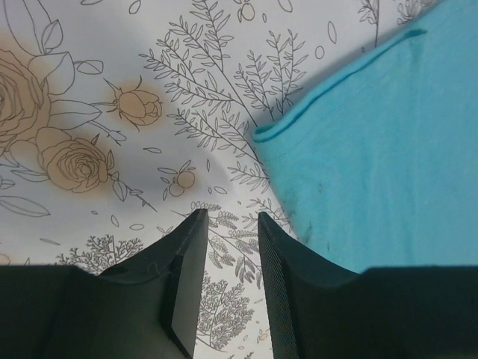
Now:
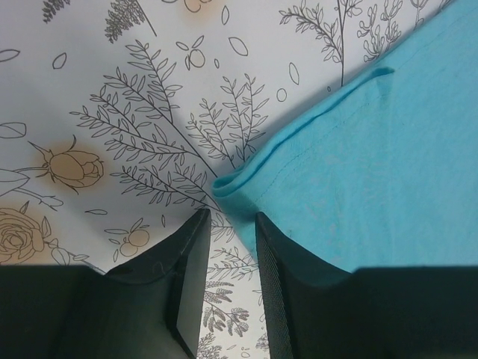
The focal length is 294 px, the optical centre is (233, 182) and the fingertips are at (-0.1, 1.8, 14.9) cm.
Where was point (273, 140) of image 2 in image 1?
[310, 94]
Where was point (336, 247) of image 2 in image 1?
[362, 209]
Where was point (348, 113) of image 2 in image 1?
[380, 73]
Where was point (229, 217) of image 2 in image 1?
[265, 168]
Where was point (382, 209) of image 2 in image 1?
[407, 175]
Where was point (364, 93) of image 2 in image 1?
[397, 54]
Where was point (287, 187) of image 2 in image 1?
[320, 141]
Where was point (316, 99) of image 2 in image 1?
[351, 58]
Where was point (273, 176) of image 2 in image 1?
[308, 129]
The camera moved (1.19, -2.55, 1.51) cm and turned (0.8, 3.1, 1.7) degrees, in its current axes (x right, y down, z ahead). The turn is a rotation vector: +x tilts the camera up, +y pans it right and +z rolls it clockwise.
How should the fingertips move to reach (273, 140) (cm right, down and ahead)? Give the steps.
In image 1: (310, 94)
Lens distortion: small
Corrected for the turn = (310, 94) rotated by (-0.8, -3.1, -1.7) degrees = (290, 98)
Disparity in y = 98 - 140 = -42 px
Pixels from centre = 98 - 182 = -84 px
Depth = (focal length * move down - pixels from centre * move ahead) / disparity = (294 * (-2.55) - (-84) * 1.51) / (-42) = (-749.7 - (-126.84)) / (-42) = -622.86 / (-42) = 14.8 cm
Right of the camera = (x - centre x) * depth / focal length = (273 - 233) * 14.8 / 294 = 2.0 cm
Down from the camera = (y - centre y) * depth / focal length = (140 - 182) * 14.8 / 294 = -2.1 cm
Offset = (right, down, depth) - fingertips = (2.0, -2.1, 14.8) - (-0.1, 1.8, 14.9) = (2.1, -3.9, -0.1) cm
Between the fingers? no
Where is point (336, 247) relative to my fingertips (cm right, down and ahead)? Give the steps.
In image 1: (362, 209)
Lens distortion: small
Corrected for the turn = (362, 209) rotated by (-0.8, -3.1, -1.7) degrees = (344, 209)
Disparity in y = 209 - 247 = -38 px
Pixels from centre = 209 - 182 = 27 px
Depth = (focal length * move down - pixels from centre * move ahead) / disparity = (294 * (-2.55) - 27 * 1.51) / (-38) = (-749.7 - 40.77) / (-38) = -790.47 / (-38) = 20.8 cm
Right of the camera: about 7.4 cm
Down from the camera: about 4.7 cm
Offset = (right, down, depth) - fingertips = (7.4, 4.7, 20.8) - (-0.1, 1.8, 14.9) = (7.5, 2.9, 5.9) cm
Between the fingers? no
